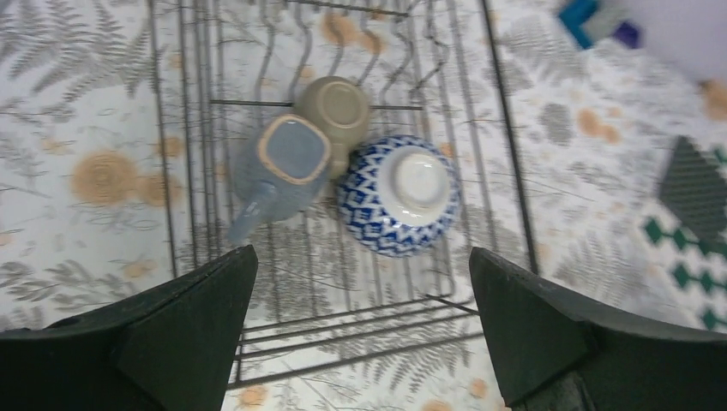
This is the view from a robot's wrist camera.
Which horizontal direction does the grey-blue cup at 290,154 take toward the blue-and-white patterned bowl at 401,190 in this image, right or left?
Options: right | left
right
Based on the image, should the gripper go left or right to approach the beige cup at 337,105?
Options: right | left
left
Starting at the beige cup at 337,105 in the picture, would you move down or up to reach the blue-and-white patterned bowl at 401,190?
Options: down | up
down
